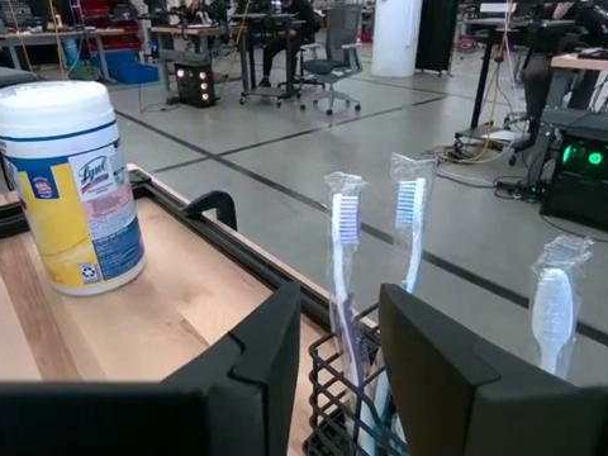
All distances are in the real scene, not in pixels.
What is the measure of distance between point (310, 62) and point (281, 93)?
27.31 inches

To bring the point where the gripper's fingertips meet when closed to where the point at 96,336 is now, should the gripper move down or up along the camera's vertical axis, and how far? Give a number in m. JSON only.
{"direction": "down", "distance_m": 0.086}

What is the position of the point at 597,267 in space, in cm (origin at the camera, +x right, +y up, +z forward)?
(139.5, -19.0, 195.6)

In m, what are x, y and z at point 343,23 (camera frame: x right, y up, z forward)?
(0.415, 2.134, 4.290)

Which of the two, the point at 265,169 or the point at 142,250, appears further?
the point at 265,169

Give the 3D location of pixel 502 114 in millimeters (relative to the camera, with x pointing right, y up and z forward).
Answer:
(1749, 1000, 3635)

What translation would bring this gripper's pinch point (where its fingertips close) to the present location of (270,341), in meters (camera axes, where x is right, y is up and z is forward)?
(-0.015, -0.001, -0.037)

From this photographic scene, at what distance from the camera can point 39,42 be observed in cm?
504.3

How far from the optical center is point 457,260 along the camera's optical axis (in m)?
2.030

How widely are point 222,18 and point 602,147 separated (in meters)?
4.329

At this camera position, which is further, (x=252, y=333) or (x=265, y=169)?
(x=265, y=169)

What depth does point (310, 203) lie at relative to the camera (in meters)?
2.594

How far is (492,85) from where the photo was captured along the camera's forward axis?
371.8 centimetres

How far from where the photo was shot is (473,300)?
1.763 metres

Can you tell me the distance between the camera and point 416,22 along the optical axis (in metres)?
5.607

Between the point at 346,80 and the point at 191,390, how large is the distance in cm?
626.4

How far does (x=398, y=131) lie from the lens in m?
3.924

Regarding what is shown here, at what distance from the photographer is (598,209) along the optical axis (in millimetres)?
2262

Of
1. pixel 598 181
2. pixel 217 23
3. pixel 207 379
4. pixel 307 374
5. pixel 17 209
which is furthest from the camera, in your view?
pixel 217 23

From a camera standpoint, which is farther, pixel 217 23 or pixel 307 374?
pixel 217 23

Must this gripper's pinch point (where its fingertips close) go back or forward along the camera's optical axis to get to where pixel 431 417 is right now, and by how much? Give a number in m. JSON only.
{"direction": "back", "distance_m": 0.038}

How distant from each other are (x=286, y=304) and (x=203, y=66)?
5.033 m

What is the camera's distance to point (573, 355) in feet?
4.857

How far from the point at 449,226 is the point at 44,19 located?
5860mm

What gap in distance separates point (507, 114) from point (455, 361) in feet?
13.033

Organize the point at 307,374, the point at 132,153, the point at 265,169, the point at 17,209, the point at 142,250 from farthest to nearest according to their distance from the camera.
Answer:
the point at 132,153, the point at 265,169, the point at 17,209, the point at 142,250, the point at 307,374

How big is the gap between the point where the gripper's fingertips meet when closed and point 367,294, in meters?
1.735
